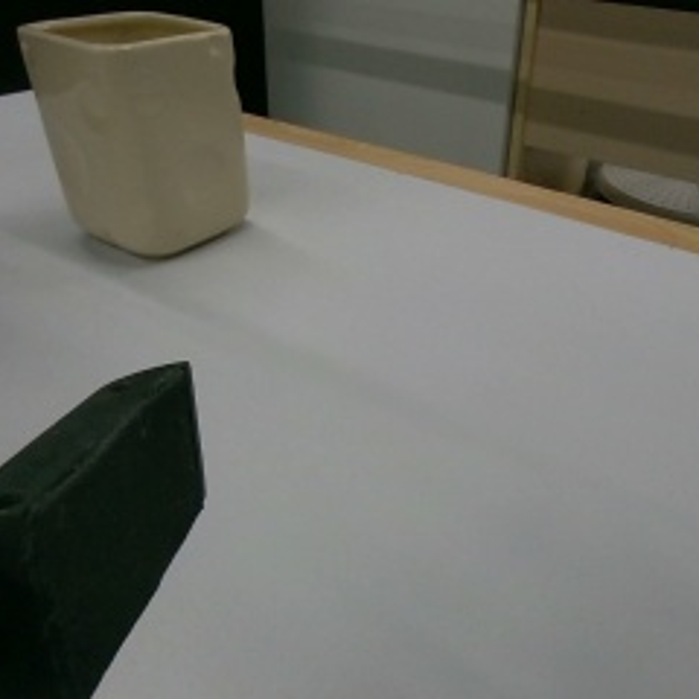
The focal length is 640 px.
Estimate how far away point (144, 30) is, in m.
0.343
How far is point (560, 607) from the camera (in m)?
0.181
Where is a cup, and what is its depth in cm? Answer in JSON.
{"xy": [129, 71], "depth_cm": 28.0}
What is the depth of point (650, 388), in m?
0.267
